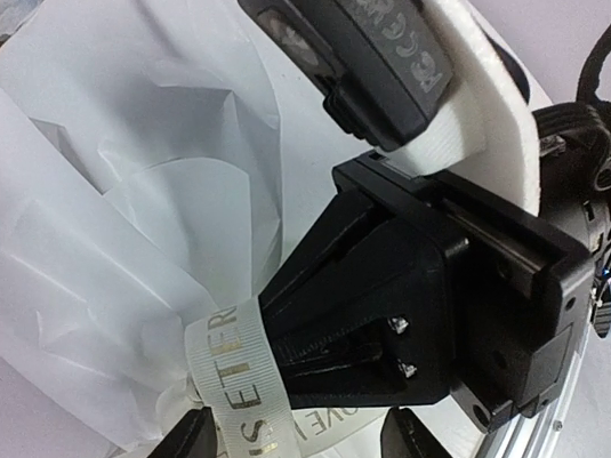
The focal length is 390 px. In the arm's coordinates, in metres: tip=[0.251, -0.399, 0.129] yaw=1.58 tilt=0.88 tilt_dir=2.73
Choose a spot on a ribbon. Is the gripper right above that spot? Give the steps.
Ribbon: pixel (241, 382)
Where the gripper would land: (290, 419)
Gap right in the image ≈ -0.015 m
Gap up in the image ≈ 0.011 m
Image right, in the arm's axes = (cos(yaw), sin(yaw)) = (cos(1.58), sin(1.58)) = (-0.009, 1.000)
Image up, in the arm's axes = (-sin(yaw), cos(yaw)) = (-1.000, -0.009)
Move = gap right × image right + gap up × image up = -0.015 × (-0.009, 1.000) + 0.011 × (-1.000, -0.009) = (-0.011, -0.015) m
Target = tip + move = (0.251, -0.399) + (-0.011, -0.015) = (0.240, -0.414) m
Distance to move = √((-0.011)² + (-0.015)²) = 0.019 m
Lined up (within 0.02 m)? 0.019 < 0.02, so yes
